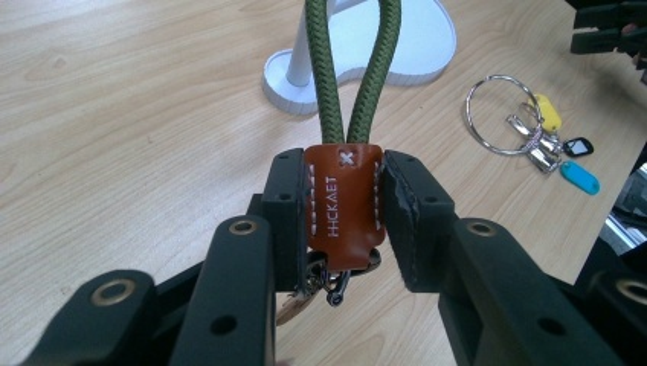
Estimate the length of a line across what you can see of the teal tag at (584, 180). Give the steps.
Actual size ≈ 5.0 cm
Edges: (561, 164), (599, 190)
Apparent size = √((599 - 561)² + (190 - 164)²) = 46 px
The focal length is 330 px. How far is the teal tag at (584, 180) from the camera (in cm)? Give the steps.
Depth = focal length × actual size / apparent size = 330 × 5.0 / 46 = 35.9 cm
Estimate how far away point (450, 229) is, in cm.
7.9
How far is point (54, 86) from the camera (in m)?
0.233
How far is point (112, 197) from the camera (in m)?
0.213
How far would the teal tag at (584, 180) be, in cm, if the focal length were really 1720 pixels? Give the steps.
Depth = focal length × actual size / apparent size = 1720 × 5.0 / 46 = 187.0 cm
